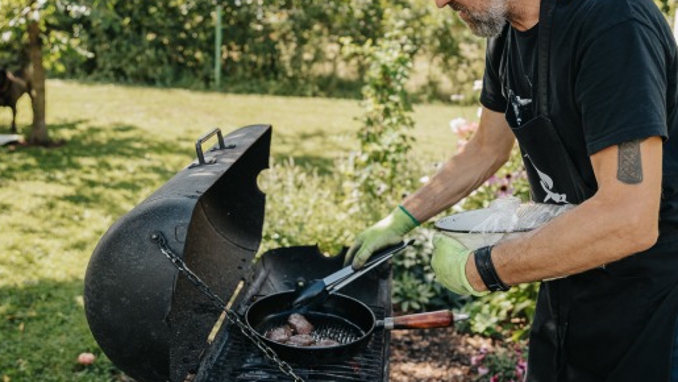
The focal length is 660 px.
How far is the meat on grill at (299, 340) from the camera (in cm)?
214.1
